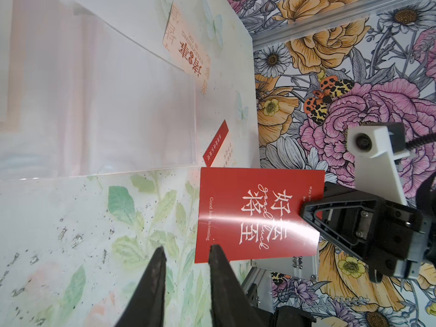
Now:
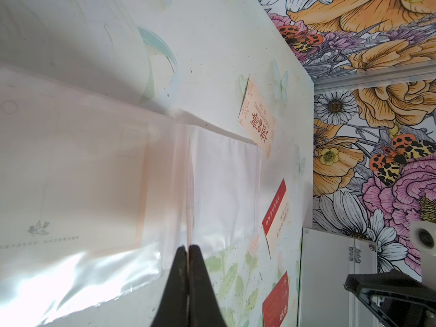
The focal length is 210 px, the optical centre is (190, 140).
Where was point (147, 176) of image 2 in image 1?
[23, 52]
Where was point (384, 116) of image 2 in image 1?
[313, 63]
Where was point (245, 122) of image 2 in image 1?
[172, 48]
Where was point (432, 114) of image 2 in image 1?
[349, 55]
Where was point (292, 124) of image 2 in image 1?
[230, 70]
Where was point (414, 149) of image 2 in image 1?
[337, 88]
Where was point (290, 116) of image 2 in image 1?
[227, 61]
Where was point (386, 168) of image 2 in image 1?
[317, 109]
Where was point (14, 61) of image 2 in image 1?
out of view
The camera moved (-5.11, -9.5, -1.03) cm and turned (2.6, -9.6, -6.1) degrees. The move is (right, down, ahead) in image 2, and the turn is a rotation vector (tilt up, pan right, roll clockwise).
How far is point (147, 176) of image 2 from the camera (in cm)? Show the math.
In image 1: (23, 52)
Lens distortion: small, but non-square pixels can throw off triangulation
Estimated depth ≈ 18.7 cm
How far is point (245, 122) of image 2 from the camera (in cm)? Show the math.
In image 1: (172, 48)
Lens distortion: small, but non-square pixels can throw off triangulation
Estimated depth ≈ 35.5 cm
